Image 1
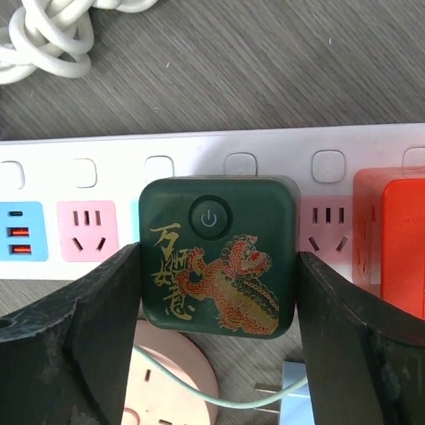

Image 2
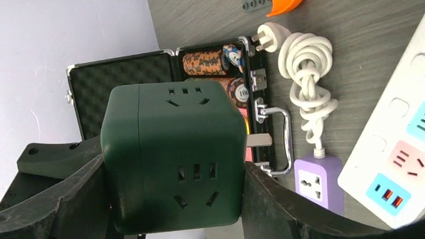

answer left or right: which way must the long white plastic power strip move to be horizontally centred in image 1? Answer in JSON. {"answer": "right"}
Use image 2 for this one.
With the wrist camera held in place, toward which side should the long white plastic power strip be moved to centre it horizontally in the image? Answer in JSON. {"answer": "left"}
